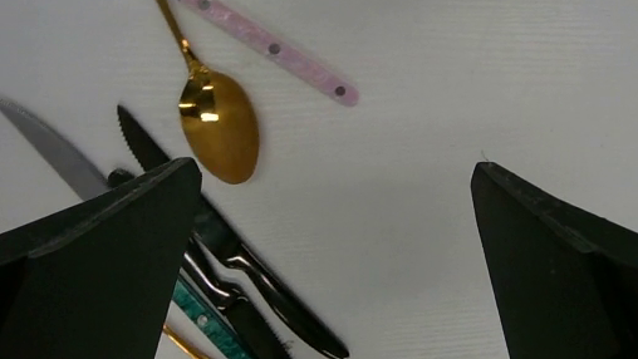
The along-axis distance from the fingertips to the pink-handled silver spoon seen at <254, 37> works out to 13.2 cm.
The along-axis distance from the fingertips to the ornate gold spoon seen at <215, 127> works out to 8.4 cm.
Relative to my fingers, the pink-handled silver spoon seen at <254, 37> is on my left.
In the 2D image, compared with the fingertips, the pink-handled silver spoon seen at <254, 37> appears higher.
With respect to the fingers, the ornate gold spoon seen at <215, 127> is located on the left.
